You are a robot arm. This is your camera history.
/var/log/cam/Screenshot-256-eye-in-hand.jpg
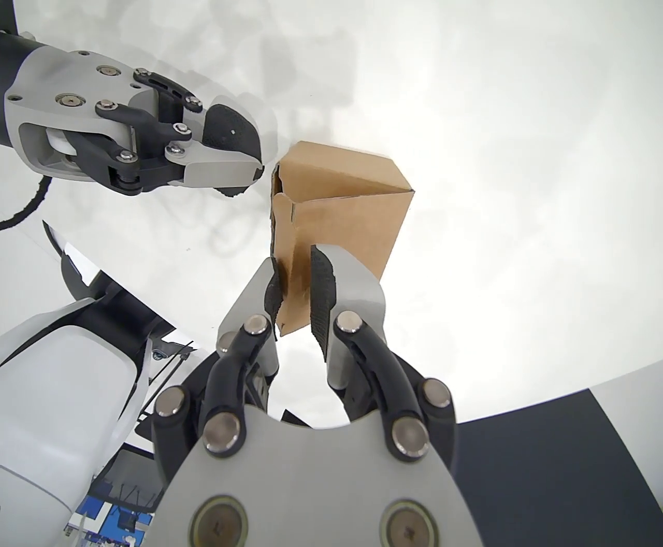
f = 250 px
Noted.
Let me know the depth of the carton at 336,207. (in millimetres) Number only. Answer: 110
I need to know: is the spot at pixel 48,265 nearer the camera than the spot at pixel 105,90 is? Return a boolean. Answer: False
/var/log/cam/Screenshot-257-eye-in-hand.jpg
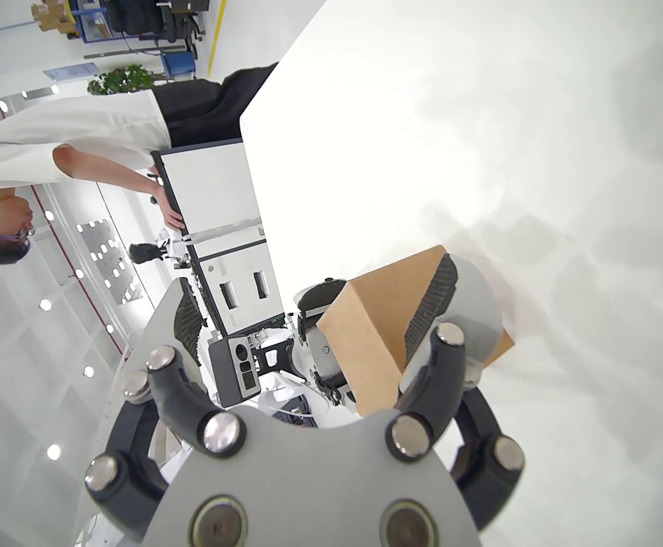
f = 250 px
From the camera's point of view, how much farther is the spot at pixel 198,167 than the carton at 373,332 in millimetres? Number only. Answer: 609
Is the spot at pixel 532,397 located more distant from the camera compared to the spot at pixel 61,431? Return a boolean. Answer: False
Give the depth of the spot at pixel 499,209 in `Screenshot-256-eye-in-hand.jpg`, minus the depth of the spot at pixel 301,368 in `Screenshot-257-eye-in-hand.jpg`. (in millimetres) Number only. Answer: -88
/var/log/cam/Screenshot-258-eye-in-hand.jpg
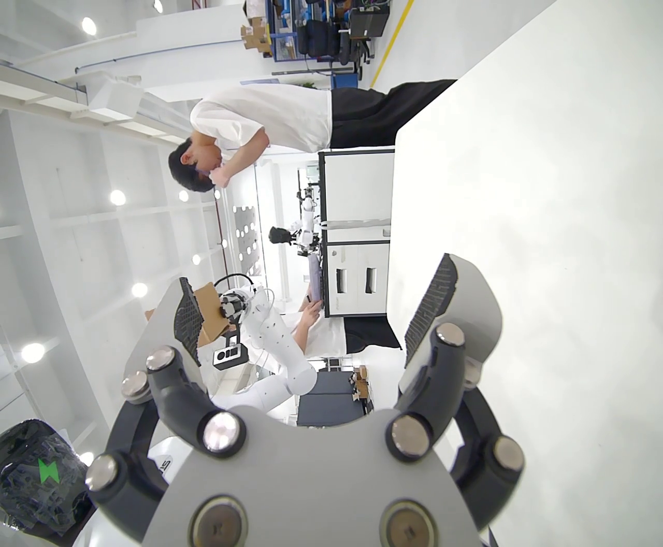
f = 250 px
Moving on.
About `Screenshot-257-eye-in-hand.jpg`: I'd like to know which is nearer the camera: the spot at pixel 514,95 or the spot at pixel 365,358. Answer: spot at pixel 514,95
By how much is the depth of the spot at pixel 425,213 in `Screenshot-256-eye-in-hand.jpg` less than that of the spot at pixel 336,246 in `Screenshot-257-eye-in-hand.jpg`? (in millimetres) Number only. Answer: 118
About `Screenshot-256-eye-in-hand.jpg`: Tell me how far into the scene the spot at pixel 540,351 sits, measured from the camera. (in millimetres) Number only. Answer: 304
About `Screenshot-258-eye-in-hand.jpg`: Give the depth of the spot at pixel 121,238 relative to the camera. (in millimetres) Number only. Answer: 6283
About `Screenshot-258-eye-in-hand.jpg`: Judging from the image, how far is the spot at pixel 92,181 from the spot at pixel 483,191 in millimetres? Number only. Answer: 8063
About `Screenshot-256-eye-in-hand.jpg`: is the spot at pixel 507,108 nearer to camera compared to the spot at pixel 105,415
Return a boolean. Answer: True
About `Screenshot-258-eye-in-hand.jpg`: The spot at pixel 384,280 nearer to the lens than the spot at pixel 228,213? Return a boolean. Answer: True
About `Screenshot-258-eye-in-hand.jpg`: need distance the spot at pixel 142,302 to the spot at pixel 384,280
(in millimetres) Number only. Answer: 7701
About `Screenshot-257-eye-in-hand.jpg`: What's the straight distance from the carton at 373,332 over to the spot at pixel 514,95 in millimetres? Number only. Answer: 140
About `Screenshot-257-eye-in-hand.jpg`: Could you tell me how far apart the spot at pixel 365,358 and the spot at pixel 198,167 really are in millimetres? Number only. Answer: 806
